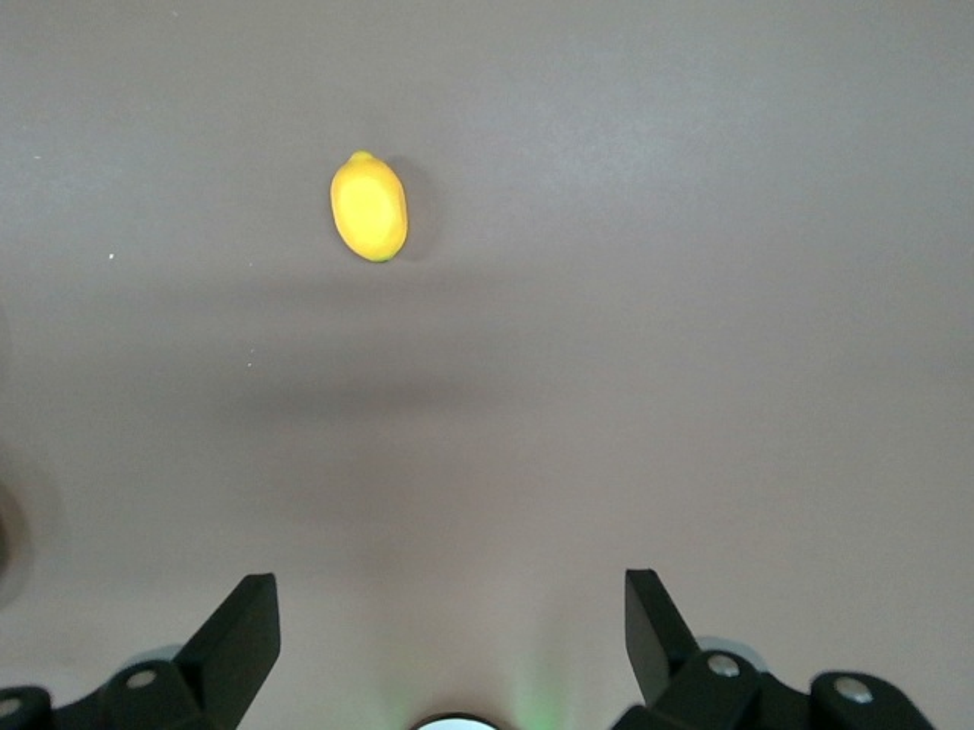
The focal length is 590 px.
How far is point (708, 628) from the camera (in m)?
0.66
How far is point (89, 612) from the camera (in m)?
0.67
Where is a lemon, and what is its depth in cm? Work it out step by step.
Position in the image: (367, 189)
Opposite edges: (361, 150), (376, 260)
Size in pixels = √((376 − 361)² + (260 − 150)²) = 111 px
Real size ≈ 9.1 cm
Distance = focal length × real size / size in pixels = 590 × 9.1 / 111 = 48.4 cm
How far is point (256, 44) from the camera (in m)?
0.50
